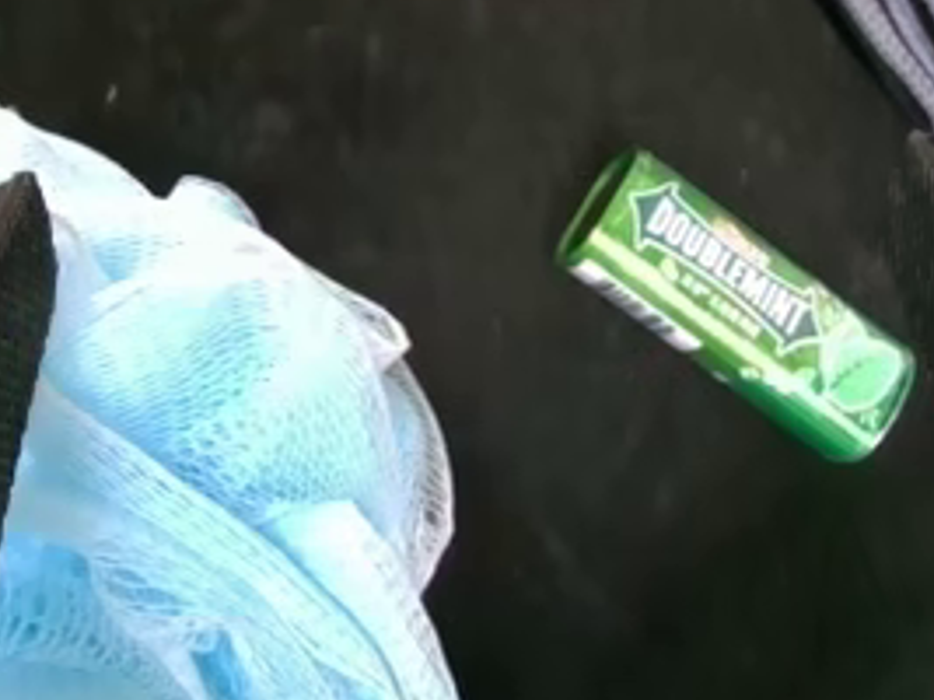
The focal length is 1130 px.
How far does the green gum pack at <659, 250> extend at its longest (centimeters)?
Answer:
around 8 cm
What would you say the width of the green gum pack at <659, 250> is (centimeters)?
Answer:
around 3 cm
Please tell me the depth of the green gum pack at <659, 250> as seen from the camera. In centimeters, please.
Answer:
around 24 cm
